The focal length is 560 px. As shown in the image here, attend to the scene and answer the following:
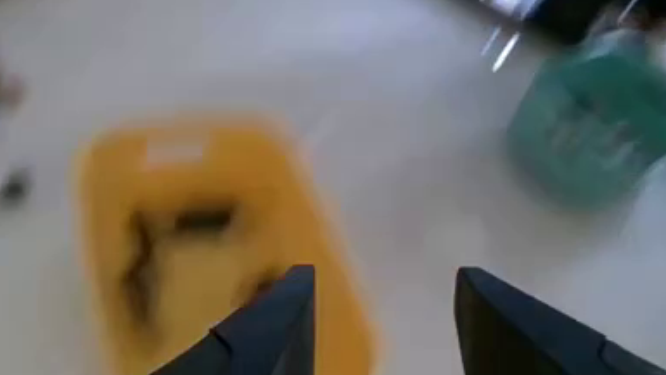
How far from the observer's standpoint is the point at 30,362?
239 mm

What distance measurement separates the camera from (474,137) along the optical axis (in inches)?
16.65

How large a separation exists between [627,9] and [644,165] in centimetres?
23.1

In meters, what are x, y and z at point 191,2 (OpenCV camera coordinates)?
(-0.110, -0.142, 0.430)

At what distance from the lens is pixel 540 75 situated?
1.286 feet

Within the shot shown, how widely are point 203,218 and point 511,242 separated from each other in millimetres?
198

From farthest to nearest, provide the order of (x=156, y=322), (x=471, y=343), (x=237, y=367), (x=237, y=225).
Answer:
(x=237, y=225), (x=156, y=322), (x=471, y=343), (x=237, y=367)

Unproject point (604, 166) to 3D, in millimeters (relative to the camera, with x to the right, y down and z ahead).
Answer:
(179, -14, 374)

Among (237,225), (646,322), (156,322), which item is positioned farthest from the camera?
(646,322)

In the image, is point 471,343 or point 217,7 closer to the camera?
point 471,343

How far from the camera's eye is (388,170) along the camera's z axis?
1.234 ft

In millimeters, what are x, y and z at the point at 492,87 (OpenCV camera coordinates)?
(132, -83, 471)

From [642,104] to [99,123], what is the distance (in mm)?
422

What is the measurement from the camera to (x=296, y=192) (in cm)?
28.0

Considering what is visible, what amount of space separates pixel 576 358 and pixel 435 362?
24.0cm

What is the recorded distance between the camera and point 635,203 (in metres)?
0.427

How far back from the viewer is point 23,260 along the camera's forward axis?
267 millimetres

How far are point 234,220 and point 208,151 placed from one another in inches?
1.61

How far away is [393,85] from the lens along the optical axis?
0.436 meters

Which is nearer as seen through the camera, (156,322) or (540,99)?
(156,322)

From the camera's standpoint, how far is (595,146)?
0.370m

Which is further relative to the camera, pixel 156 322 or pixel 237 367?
pixel 156 322

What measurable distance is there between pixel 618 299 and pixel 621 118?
0.623 ft
